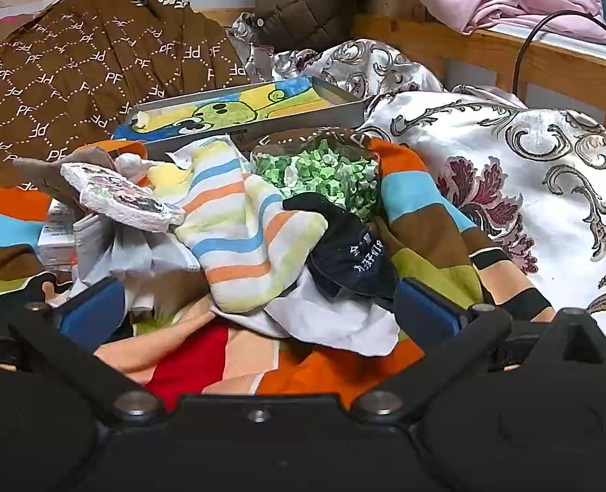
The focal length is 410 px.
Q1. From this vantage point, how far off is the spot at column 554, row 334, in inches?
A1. About 3.2in.

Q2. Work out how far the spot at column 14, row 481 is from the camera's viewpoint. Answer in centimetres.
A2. Maybe 3.6cm.

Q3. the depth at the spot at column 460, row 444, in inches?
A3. 2.0in.

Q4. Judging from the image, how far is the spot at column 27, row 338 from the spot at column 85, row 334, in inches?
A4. About 1.3in.

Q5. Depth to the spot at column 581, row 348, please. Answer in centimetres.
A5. Depth: 8.2cm.

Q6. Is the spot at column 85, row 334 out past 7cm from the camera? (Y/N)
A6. Y

